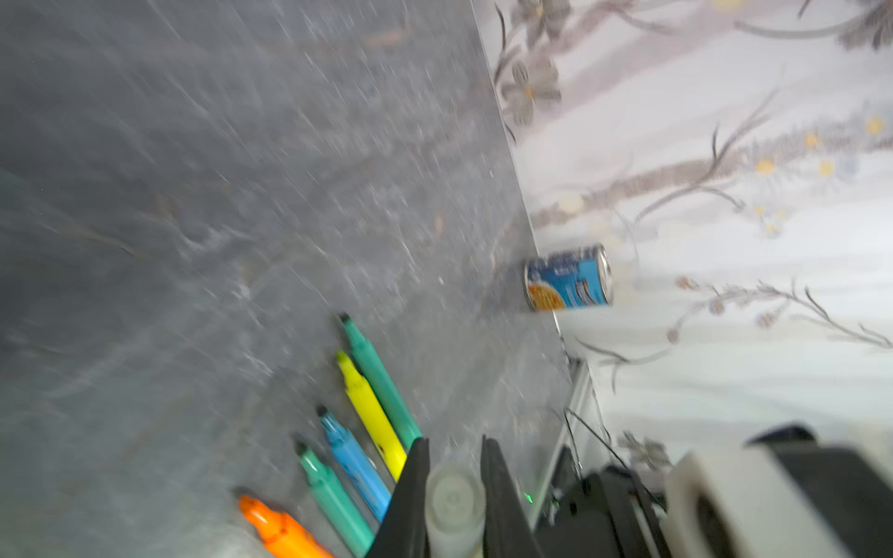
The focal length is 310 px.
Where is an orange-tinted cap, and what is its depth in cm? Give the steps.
Location: (258, 514)
Opposite edges: (248, 496), (277, 534)
Size in pixels = √((277 − 248)² + (534 − 496)²) = 48 px
Real size ≈ 2.4 cm
Distance from the camera = focal length × real size / size in pixels = 310 × 2.4 / 48 = 15.5 cm
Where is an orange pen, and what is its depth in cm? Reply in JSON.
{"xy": [293, 533], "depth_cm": 16.6}
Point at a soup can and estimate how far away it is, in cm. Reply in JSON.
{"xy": [565, 277], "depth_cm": 43.9}
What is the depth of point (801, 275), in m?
0.459
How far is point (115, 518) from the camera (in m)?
0.127
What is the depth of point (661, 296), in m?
0.562
